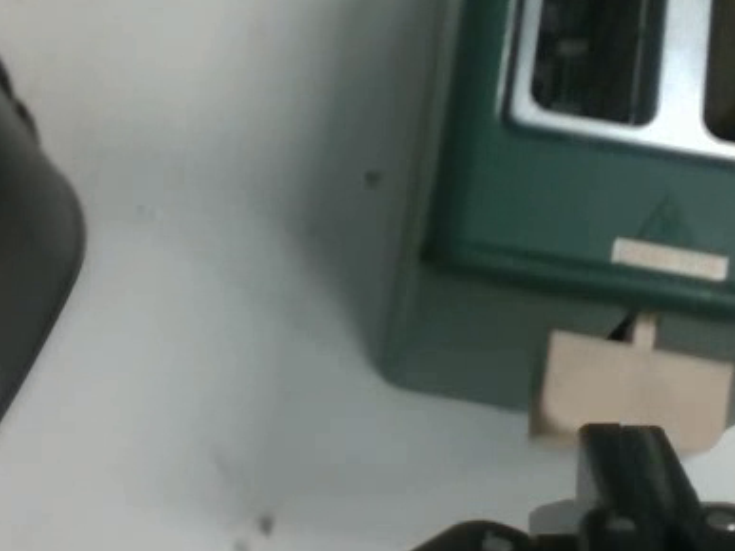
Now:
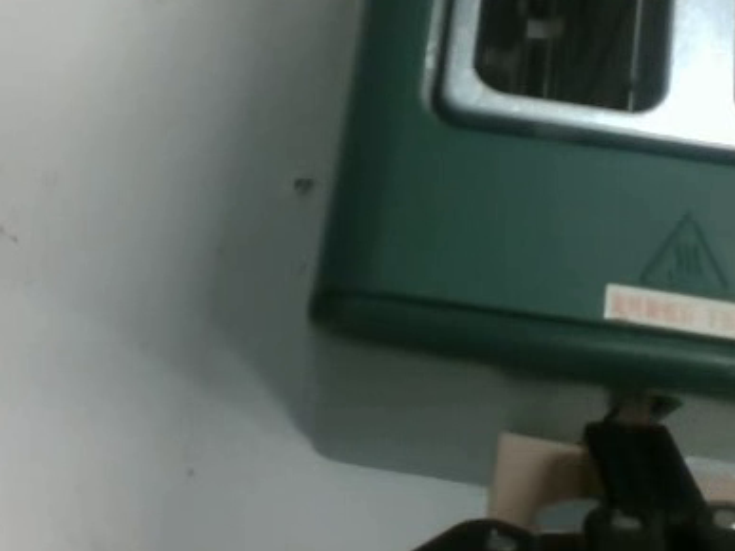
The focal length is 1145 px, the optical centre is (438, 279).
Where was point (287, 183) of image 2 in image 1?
[360, 175]
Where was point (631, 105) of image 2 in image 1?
[632, 122]
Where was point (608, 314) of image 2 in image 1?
[615, 258]
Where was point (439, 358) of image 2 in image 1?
[504, 285]
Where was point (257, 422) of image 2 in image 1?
[338, 359]
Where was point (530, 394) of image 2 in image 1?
[561, 315]
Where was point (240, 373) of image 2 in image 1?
[325, 321]
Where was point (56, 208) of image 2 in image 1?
[183, 192]
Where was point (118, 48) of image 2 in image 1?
[229, 68]
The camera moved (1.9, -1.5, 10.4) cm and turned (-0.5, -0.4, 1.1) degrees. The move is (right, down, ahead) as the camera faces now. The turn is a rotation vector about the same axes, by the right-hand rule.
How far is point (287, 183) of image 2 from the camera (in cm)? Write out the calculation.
Same point in image 1: (360, 175)
Lens distortion: small
Corrected for the turn = (360, 175) rotated by (0.5, 0.4, -1.1) degrees = (366, 166)
Shift in x = 366 - 287 = 79 px
Pixels from centre = 366 - 438 = -72 px
Depth = (focal length * move right - pixels from centre * move ahead) / shift = (1145 * 1.9 - (-72) * 10.4) / 79 = (2175.5 - (-748.8)) / 79 = 2924.3 / 79 = 37.0 cm
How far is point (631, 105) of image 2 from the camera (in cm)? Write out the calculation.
Same point in image 1: (632, 122)
Lens distortion: small
Corrected for the turn = (632, 122) rotated by (0.5, 0.4, -1.1) degrees = (637, 108)
Shift in x = 637 - 631 = 6 px, too small to triangulate
Estimated depth ~ 22.5 cm
